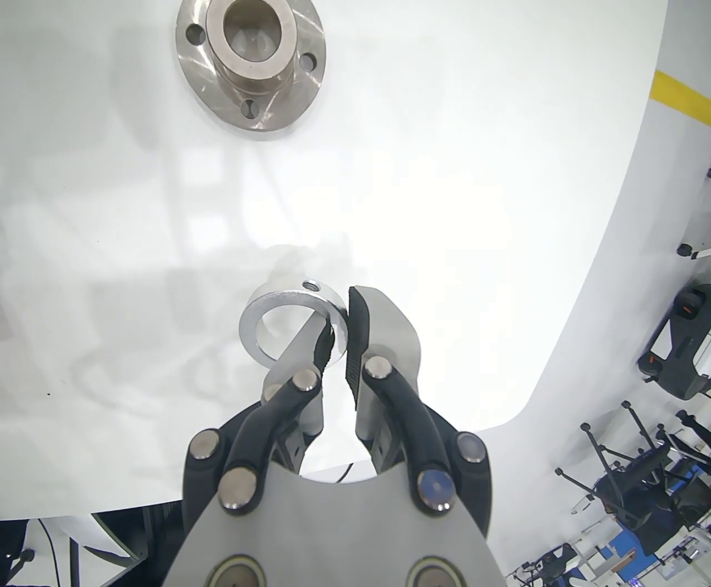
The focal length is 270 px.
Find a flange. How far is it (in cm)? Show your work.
Pixel: (268, 90)
Edge pixels: (181, 65), (324, 65)
Apparent span = 324 - 181 = 143 px
True span ≈ 5.6 cm
Depth = focal length × true span / apparent span = 270 × 5.6 / 143 = 10.6 cm
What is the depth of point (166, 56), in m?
0.10
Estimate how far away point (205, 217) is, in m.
0.13
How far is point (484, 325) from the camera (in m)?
0.21
